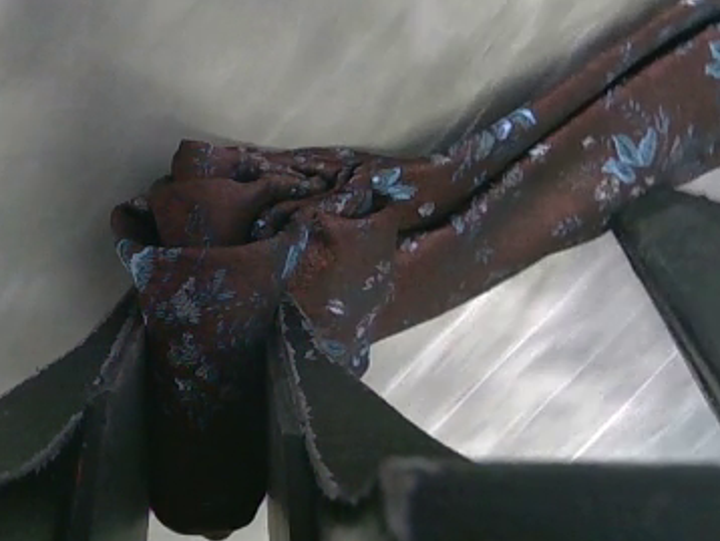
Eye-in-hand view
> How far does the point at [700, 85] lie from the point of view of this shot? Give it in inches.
approximately 7.6in
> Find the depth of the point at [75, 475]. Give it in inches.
approximately 2.9in
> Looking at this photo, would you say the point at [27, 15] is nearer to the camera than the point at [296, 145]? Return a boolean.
true
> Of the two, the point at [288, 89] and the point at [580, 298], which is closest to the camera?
the point at [288, 89]
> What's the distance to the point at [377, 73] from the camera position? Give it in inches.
approximately 6.4in
